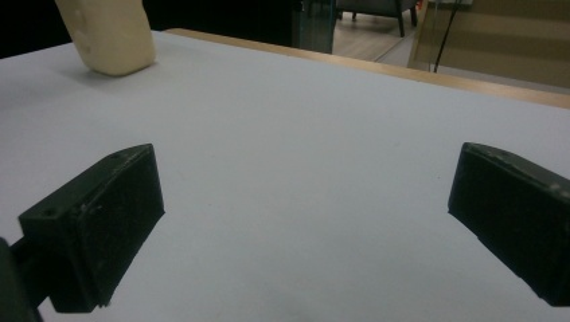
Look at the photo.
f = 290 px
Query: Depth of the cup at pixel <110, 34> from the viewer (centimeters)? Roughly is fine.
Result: 37
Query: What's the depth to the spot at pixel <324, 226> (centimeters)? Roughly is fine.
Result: 19
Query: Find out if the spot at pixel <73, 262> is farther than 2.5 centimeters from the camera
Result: yes
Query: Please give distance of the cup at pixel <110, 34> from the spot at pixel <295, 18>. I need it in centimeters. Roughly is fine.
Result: 138
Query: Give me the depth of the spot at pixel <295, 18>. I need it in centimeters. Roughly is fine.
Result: 157
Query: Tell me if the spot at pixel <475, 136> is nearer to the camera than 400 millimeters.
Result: yes
